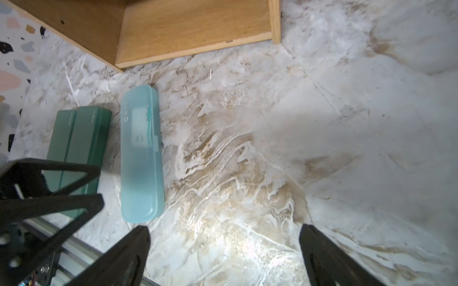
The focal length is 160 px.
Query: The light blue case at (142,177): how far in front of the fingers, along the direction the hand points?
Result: Approximately 144 mm
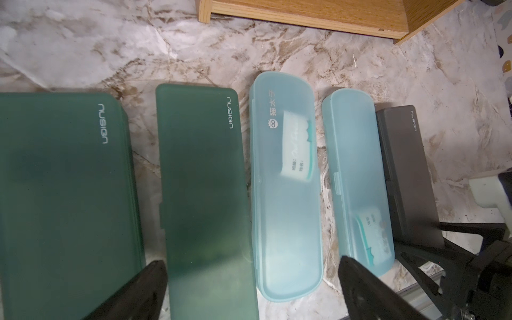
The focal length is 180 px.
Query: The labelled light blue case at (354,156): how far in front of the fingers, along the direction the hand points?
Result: Approximately 138 mm
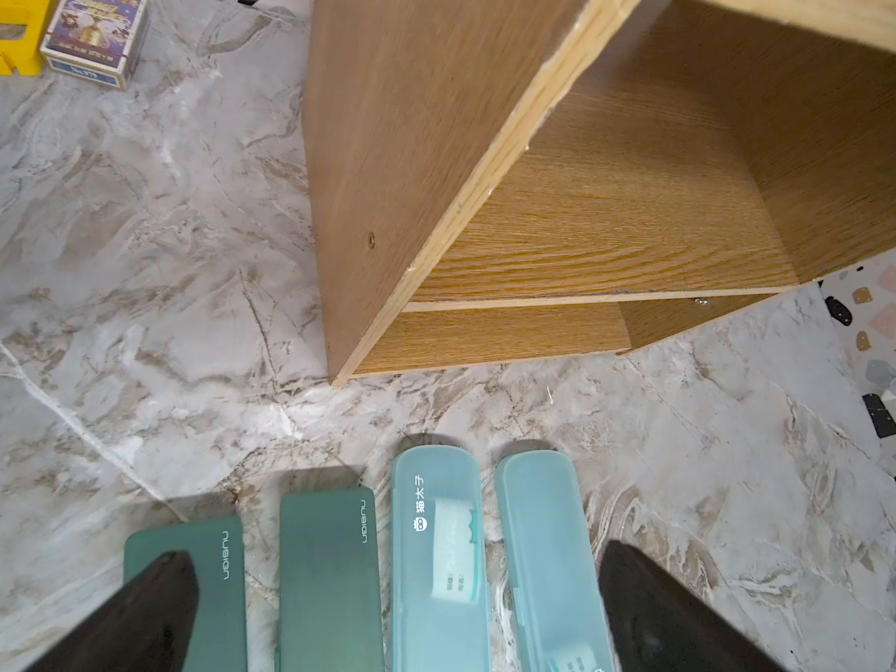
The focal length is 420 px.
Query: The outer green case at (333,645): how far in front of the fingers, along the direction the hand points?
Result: Approximately 97 mm
